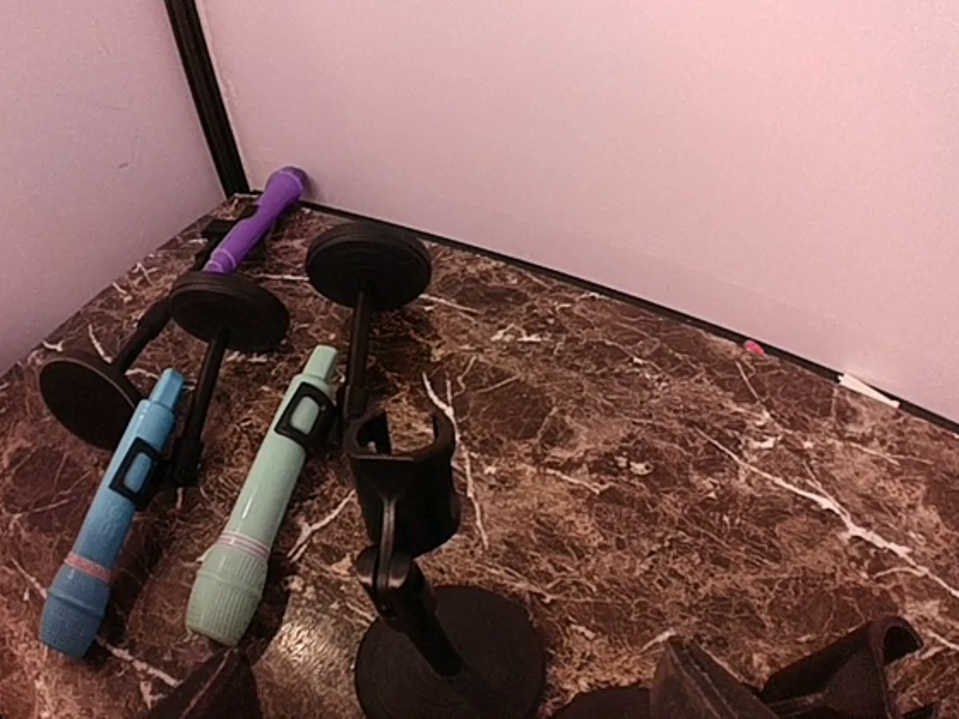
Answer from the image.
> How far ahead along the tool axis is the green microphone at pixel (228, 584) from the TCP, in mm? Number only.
181
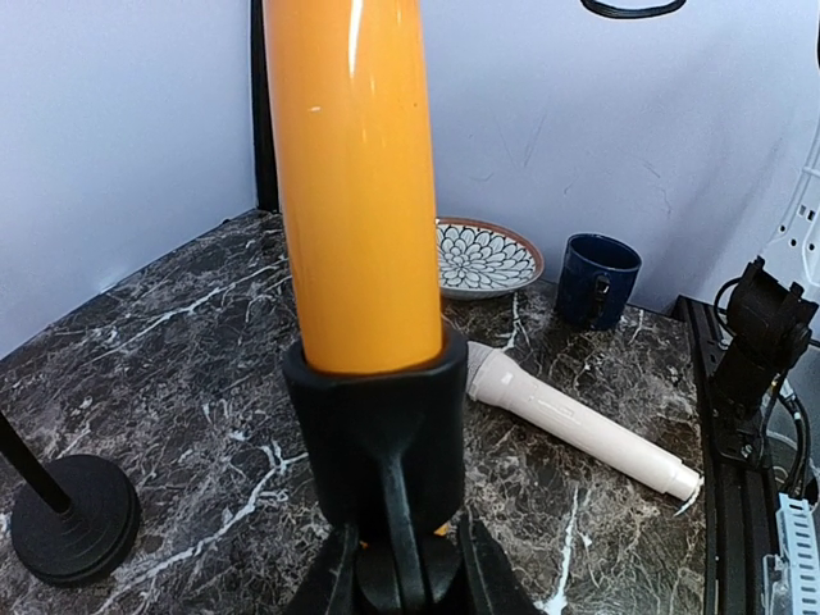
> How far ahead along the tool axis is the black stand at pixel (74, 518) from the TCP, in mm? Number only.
81
